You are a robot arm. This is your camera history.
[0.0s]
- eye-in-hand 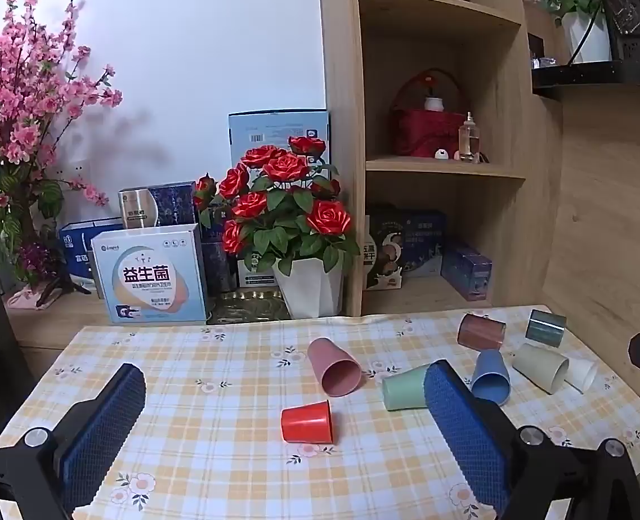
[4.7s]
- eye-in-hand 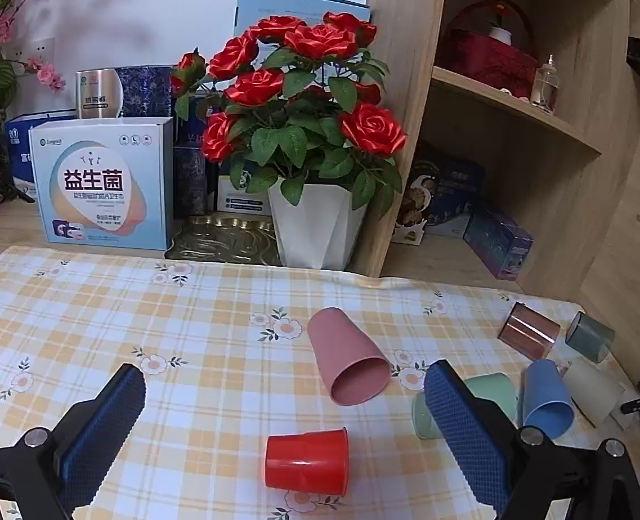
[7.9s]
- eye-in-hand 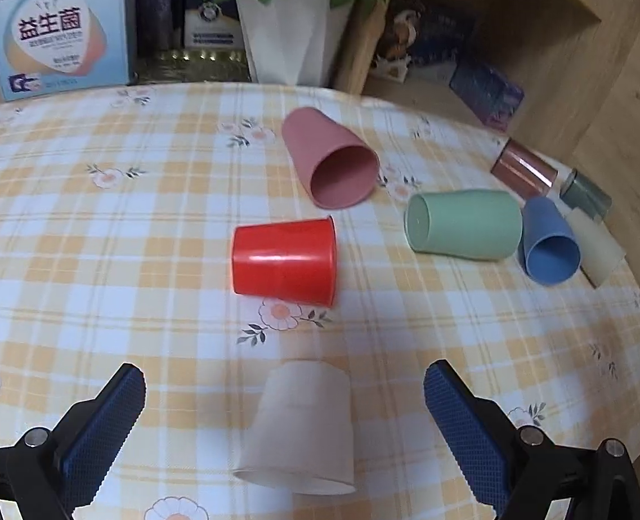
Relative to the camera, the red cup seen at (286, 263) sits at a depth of twenty-two centimetres.
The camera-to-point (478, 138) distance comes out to fifty-four centimetres.
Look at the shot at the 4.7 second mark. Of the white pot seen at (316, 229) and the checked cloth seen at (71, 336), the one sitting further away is the white pot.
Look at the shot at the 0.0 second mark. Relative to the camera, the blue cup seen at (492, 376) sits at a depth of fifty-two centimetres.
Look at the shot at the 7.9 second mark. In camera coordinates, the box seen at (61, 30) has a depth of thirty-four centimetres.
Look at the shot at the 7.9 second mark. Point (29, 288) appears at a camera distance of twenty centimetres.
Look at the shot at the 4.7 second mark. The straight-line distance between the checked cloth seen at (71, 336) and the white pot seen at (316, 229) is thirty-seven centimetres.
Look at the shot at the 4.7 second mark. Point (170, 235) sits sixty centimetres from the camera.
